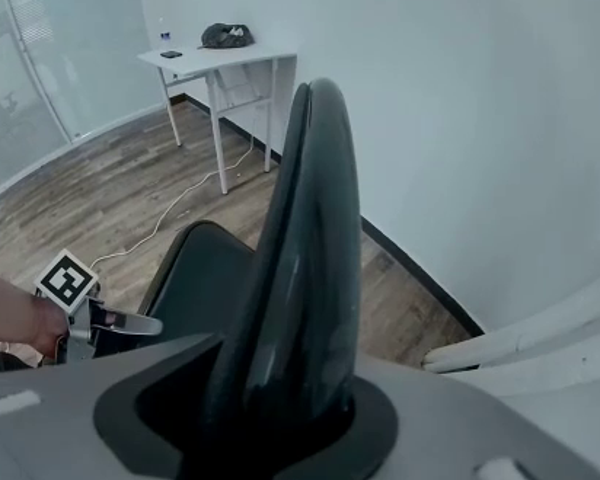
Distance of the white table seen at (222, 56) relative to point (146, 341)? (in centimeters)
~117.1 centimeters
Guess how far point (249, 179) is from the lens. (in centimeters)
~141.9 centimeters
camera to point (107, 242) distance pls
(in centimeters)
~100.5 centimeters
